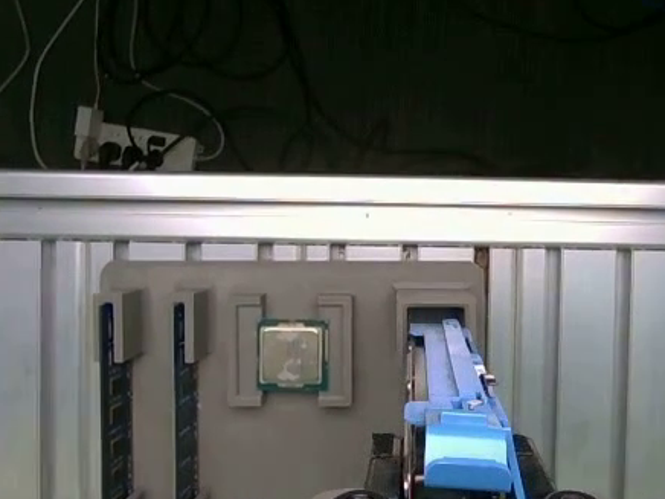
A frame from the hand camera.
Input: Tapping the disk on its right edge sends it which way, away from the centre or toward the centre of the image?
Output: toward the centre
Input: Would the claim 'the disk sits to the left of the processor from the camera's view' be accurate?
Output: no
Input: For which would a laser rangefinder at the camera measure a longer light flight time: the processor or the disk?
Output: the processor
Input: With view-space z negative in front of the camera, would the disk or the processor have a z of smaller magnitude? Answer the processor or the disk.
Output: the disk
